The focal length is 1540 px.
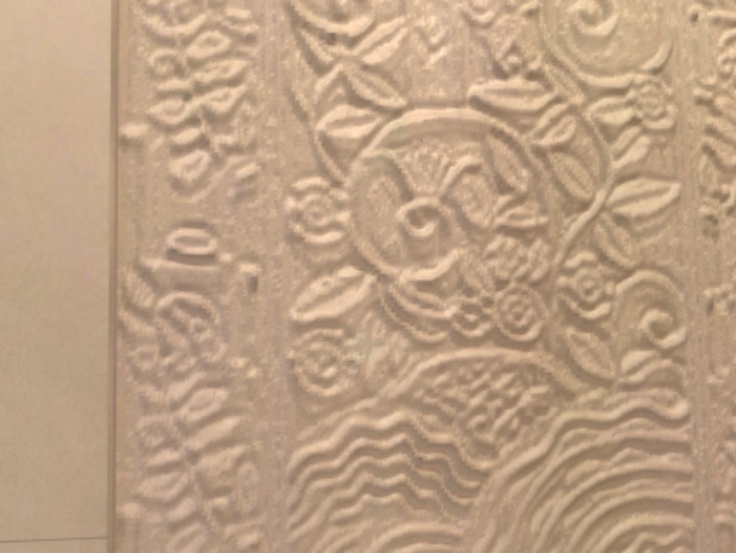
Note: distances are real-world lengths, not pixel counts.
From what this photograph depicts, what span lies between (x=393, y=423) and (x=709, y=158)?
641 mm

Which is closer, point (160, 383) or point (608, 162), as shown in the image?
point (160, 383)

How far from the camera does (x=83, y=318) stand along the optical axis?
5.33 feet

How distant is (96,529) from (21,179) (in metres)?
0.38

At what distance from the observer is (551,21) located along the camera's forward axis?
6.67 ft

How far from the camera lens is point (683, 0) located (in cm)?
216

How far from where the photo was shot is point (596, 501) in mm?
1987

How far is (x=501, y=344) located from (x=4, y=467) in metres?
0.67

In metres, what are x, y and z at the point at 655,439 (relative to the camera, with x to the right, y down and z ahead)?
(0.38, 0.21, 2.05)

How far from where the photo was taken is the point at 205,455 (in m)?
1.71

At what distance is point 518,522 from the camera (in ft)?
6.30

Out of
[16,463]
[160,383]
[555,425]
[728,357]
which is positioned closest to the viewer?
[16,463]

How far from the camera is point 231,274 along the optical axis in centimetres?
175

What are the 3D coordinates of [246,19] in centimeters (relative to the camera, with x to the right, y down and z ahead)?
(-14, -30, 179)

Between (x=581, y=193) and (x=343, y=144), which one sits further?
(x=581, y=193)

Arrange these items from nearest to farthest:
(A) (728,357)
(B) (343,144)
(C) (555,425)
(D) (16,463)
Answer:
1. (D) (16,463)
2. (B) (343,144)
3. (C) (555,425)
4. (A) (728,357)

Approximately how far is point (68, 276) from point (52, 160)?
13cm

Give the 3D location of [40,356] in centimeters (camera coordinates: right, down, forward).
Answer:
(-34, 8, 160)

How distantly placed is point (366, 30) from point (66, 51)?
403mm

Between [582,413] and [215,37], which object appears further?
[582,413]

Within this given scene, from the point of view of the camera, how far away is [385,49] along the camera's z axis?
1891 millimetres

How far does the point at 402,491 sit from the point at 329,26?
0.57 m

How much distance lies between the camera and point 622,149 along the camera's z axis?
207 cm
